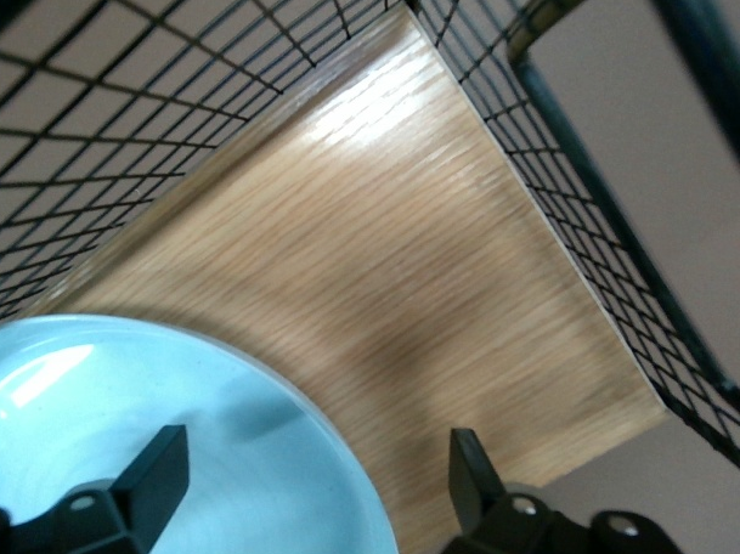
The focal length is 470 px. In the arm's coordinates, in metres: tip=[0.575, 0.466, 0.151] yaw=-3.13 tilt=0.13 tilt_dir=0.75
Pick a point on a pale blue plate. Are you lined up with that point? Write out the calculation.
Pale blue plate: at (85, 403)
Where the gripper would land: (323, 442)
Gap right in the image: about -0.079 m
Gap up in the image: about 0.018 m
Image right, in the arm's axes = (cos(yaw), sin(yaw)) = (cos(-3.13), sin(-3.13)) = (-1.000, -0.012)
Image up, in the arm's axes = (-sin(yaw), cos(yaw)) = (0.012, -1.000)
Move = gap right * image right + gap up * image up = -0.079 * (-1.000, -0.012) + 0.018 * (0.012, -1.000) = (0.079, -0.017) m
Target = tip + move = (0.575, 0.466) + (0.079, -0.017) = (0.654, 0.449) m
Distance to move = sqrt(0.079^2 + (-0.017)^2) = 0.081 m
Lined up (within 0.02 m)? 0.081 >= 0.02, so no
